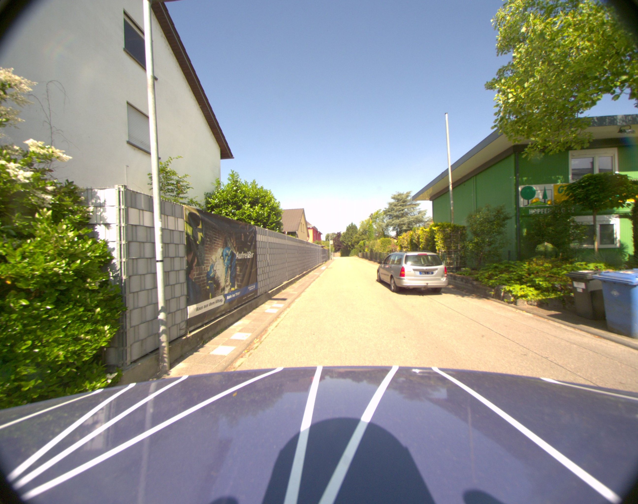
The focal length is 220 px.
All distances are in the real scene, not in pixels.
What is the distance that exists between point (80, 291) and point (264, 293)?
5.04m

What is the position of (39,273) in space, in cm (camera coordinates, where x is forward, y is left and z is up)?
(190, 238, -16)

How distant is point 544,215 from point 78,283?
14155 mm

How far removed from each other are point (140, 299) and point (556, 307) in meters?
8.50

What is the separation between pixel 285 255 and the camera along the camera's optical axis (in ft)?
32.3

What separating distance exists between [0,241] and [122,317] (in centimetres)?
119

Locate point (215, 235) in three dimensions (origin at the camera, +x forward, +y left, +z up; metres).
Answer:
(4.49, 2.09, 0.39)

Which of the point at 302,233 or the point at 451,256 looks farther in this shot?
the point at 302,233

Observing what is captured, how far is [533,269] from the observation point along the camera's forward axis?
7.37 metres

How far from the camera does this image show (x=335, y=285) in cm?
1226

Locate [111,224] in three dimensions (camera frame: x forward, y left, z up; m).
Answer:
(2.44, 2.28, 0.33)

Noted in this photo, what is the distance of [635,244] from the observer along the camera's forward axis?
8.19 meters

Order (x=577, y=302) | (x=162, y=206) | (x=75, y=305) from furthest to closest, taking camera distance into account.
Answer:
(x=162, y=206) → (x=577, y=302) → (x=75, y=305)

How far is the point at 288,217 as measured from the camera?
29732 mm

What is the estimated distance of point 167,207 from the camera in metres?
8.03

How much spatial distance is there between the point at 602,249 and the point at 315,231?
38.6 metres

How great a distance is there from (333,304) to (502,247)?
7196mm

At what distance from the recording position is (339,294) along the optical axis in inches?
379

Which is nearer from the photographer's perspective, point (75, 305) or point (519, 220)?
point (75, 305)

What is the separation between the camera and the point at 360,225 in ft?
236

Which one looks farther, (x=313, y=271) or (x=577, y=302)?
(x=313, y=271)

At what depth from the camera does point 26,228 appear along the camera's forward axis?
2.06 meters

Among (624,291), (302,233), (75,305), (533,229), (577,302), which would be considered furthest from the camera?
(302,233)
